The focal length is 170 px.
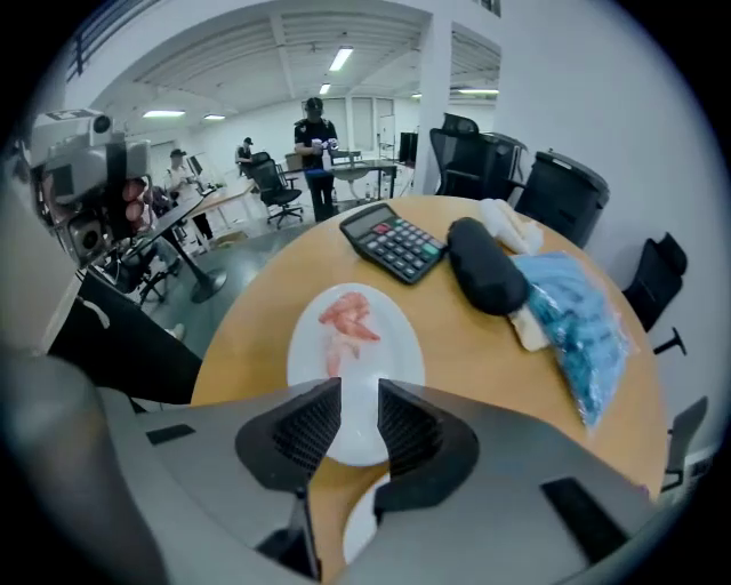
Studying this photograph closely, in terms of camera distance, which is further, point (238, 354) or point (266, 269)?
point (266, 269)

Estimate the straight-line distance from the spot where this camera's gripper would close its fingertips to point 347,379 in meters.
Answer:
0.047

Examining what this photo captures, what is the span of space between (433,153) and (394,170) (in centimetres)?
51.3

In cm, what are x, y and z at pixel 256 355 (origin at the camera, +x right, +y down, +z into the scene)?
(-11.7, 6.9, 16.9)

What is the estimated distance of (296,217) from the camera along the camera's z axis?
7.856ft

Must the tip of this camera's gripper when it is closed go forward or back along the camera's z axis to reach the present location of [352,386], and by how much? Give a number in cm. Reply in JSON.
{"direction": "forward", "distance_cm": 3.6}

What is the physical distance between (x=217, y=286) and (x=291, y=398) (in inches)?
65.72

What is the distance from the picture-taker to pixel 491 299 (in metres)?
0.159

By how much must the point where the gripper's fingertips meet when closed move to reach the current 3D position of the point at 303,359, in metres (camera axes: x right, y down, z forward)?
(-0.049, 0.009, 0.047)

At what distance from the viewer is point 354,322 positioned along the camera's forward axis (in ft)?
0.596

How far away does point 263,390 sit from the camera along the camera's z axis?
0.146 m

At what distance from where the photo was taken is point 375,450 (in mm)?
104

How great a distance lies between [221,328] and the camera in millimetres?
191

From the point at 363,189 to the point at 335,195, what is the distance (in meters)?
0.393

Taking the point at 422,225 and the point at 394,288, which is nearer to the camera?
the point at 394,288

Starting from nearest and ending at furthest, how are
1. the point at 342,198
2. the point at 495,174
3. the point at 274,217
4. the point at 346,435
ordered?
the point at 346,435, the point at 495,174, the point at 342,198, the point at 274,217

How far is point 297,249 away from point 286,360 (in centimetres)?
19.7

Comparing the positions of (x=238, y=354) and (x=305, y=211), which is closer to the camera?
(x=238, y=354)

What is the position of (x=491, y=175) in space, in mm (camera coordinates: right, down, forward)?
(1098, -1006, 1078)

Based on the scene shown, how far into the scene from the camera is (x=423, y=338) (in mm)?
178

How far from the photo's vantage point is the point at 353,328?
17.8 cm

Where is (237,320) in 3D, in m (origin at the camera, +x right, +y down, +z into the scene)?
(-0.166, 0.035, 0.199)

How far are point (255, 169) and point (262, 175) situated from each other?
0.448ft

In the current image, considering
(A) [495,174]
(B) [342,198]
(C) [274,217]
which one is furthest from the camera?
(C) [274,217]

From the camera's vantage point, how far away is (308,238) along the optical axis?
0.313m

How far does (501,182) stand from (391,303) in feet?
5.577

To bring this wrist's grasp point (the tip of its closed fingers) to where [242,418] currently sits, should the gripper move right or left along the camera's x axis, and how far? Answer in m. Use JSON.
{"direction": "left", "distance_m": 0.042}
